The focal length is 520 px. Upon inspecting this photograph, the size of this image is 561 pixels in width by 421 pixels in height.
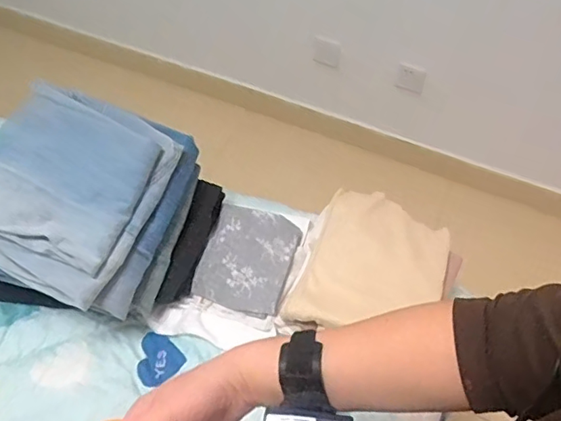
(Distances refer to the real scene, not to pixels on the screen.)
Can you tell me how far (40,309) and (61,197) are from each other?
0.256 m

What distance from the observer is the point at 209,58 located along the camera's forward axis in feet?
5.967

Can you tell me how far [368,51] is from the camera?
153.2 cm

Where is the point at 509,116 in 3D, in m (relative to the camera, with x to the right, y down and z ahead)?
(0.693, -0.286, 1.546)

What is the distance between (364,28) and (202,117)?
29.25 inches

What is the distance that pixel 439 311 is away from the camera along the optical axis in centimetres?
39.5

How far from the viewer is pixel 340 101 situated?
5.625 ft

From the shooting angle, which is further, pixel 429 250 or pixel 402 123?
pixel 402 123

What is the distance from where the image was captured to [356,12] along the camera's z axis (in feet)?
4.759

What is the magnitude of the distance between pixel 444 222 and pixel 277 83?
74.7 cm

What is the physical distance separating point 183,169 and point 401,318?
57.4 cm

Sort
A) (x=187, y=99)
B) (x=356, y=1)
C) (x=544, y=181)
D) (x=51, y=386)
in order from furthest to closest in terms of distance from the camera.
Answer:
(x=187, y=99), (x=544, y=181), (x=356, y=1), (x=51, y=386)

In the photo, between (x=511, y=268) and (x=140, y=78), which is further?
(x=140, y=78)

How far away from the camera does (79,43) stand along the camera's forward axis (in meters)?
1.947

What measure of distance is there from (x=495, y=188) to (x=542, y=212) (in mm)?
165

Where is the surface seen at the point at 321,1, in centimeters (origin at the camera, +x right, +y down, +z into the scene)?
(11.8, -59.2, 147.3)

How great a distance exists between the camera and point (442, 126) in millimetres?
1649

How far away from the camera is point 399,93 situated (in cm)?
161.0

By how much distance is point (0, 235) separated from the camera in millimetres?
720

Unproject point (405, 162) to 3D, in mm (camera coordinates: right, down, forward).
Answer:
(437, -166, 1795)

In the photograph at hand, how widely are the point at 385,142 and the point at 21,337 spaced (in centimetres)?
126.9

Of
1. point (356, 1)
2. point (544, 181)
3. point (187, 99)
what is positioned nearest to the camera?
point (356, 1)

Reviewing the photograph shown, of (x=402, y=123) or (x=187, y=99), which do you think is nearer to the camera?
(x=402, y=123)
